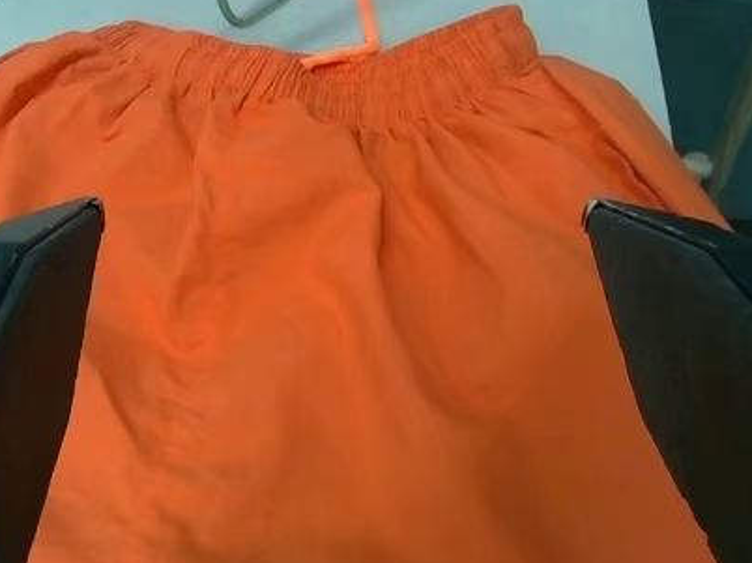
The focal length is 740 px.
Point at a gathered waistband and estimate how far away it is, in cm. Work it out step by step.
Position in the image: (431, 73)
Opposite edges: (171, 79), (535, 60)
Size in pixels = sqrt((535 - 171)**2 + (79 - 60)**2) = 364 px
Actual size ~ 15.4 cm
Depth = focal length * actual size / size in pixels = 740 * 15.4 / 364 = 31.3 cm
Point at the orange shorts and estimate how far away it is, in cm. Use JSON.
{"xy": [352, 371], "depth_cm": 24.2}
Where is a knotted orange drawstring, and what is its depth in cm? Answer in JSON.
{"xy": [369, 25], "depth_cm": 37.2}
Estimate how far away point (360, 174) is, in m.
0.282
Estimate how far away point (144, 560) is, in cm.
21.7
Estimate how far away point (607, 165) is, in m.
0.265
